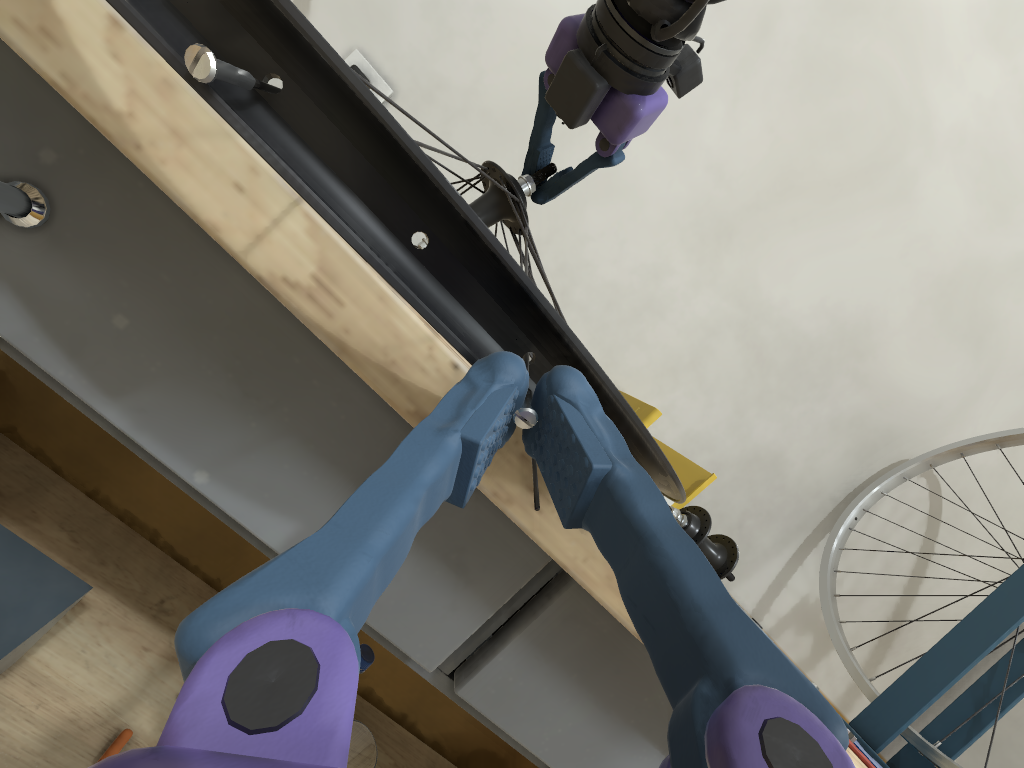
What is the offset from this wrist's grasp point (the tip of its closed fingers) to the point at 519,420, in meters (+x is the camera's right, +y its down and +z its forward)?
(-0.002, 0.006, -0.012)

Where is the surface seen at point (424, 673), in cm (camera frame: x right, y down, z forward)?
(-5.9, 19.6, 29.5)

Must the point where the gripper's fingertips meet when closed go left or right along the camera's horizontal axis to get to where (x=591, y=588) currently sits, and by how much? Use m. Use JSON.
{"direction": "right", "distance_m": 0.036}

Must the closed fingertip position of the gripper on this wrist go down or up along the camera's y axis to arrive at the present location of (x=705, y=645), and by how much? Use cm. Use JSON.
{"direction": "down", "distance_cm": 3.8}

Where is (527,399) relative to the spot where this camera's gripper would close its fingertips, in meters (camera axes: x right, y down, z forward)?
(0.000, 0.001, -0.005)

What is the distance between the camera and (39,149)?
0.673 feet

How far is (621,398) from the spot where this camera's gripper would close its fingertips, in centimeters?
4.1

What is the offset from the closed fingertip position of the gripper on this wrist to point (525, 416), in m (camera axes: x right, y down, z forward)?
(0.000, 0.005, -0.013)

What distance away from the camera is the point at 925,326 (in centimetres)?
94.8

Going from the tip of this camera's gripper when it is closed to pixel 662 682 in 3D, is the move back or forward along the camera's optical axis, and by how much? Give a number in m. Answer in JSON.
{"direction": "back", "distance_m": 0.058}

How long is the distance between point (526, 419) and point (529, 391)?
0.014 m

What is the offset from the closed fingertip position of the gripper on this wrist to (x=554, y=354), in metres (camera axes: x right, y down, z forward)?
(0.011, -0.015, 0.021)

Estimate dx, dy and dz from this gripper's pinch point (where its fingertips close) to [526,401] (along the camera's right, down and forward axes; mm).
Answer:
(0, 1, -6)

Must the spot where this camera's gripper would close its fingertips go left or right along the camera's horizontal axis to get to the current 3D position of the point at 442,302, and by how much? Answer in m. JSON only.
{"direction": "left", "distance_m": 0.026}

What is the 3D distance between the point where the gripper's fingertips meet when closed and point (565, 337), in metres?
0.023

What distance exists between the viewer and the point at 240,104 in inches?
4.44

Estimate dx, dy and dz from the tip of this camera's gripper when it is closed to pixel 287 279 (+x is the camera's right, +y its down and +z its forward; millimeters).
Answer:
(-96, -47, 42)

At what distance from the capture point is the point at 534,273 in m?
0.815
